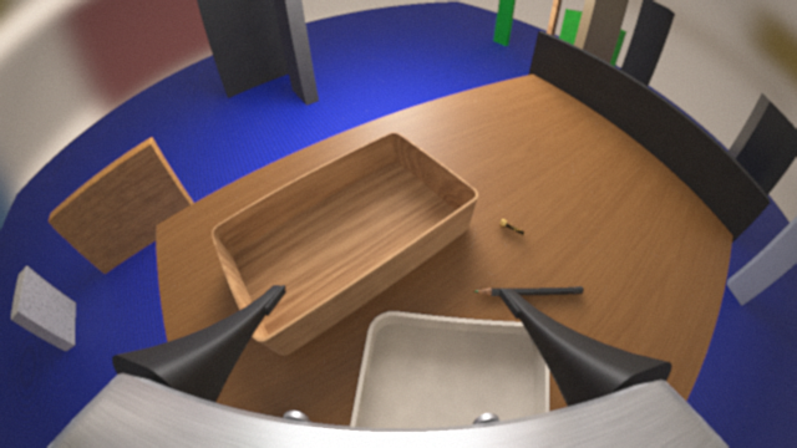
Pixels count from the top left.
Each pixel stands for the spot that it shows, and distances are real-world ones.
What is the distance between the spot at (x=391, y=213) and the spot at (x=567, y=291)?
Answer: 205 mm.
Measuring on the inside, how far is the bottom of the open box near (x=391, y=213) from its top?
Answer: 47 mm.
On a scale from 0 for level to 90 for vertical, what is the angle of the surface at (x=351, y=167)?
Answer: 90°.
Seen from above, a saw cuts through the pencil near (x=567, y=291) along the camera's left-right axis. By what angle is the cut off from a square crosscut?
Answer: 86°.
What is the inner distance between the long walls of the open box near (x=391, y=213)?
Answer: 133 mm.
